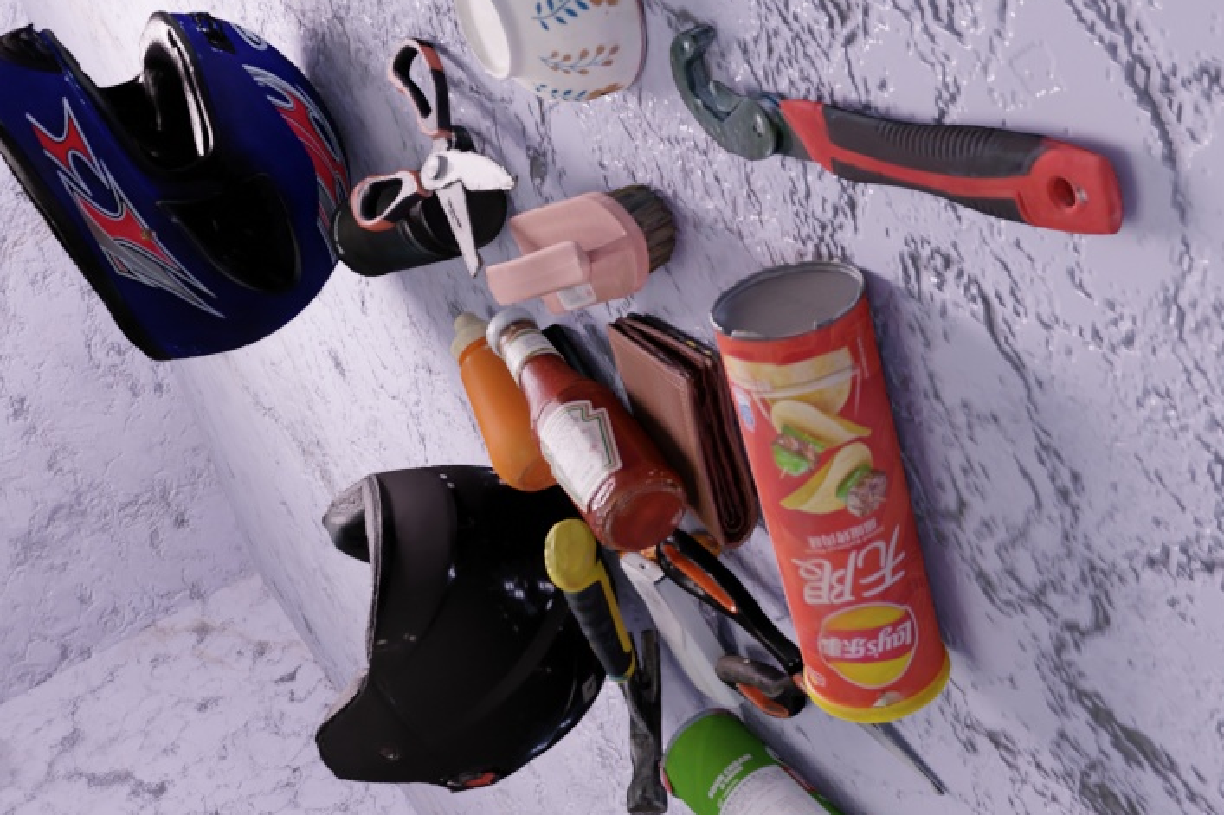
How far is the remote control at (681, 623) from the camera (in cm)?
105.5
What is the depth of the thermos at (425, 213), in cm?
113.3
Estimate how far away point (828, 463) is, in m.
0.698
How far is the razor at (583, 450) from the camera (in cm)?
103.3
